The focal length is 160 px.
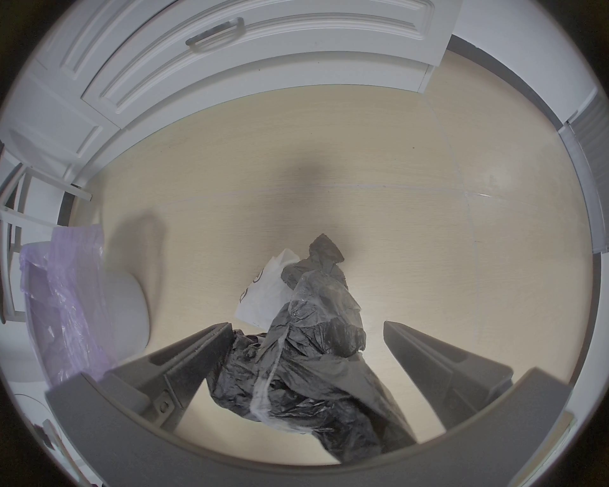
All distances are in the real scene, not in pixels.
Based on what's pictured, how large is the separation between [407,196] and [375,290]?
0.478 feet

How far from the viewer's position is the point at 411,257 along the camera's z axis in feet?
0.662

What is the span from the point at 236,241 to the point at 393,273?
8.81 inches

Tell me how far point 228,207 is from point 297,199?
0.109 metres

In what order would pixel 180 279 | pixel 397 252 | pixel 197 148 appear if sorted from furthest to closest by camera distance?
pixel 197 148, pixel 180 279, pixel 397 252

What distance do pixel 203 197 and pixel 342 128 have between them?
0.267 metres

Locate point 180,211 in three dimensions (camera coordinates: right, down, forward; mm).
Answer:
(-225, -58, 252)

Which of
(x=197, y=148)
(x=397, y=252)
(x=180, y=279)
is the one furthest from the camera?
(x=197, y=148)

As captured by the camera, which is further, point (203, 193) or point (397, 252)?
point (203, 193)

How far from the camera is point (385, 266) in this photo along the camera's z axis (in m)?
0.204

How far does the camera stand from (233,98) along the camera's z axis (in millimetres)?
284

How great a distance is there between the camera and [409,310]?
0.191 meters

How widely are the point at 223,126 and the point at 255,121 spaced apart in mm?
75

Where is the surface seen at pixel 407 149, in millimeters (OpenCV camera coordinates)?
(175, -161, 228)

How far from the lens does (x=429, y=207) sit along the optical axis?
0.687 feet

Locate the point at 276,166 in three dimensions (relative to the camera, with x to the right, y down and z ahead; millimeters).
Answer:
(-44, -122, 244)

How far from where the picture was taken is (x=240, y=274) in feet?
0.728

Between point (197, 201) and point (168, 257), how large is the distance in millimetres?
113

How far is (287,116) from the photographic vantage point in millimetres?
261

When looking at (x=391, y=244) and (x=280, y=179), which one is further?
(x=280, y=179)

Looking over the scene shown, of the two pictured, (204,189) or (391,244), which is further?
(204,189)

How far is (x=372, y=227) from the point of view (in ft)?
0.702

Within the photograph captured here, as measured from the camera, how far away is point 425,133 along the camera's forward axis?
0.754ft
